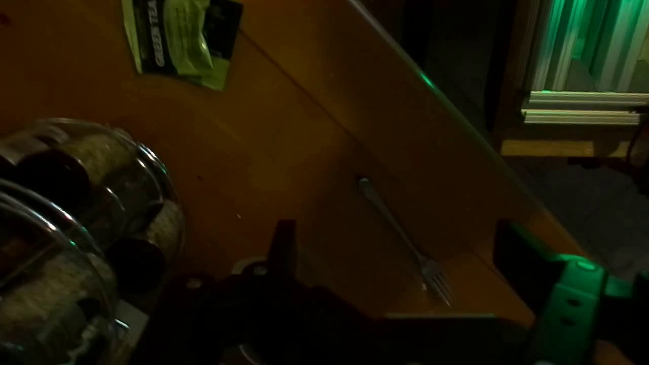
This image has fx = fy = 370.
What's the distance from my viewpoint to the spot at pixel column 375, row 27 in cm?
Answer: 32.6 centimeters
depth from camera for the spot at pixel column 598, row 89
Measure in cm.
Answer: 40.9 centimeters
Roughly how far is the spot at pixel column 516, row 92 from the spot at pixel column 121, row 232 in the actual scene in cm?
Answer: 44.0 centimeters
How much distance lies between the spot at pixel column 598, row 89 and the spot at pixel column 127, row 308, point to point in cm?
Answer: 56.8 centimeters
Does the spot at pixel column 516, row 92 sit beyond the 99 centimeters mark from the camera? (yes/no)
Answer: no
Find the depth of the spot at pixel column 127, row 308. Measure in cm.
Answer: 40.5 centimeters
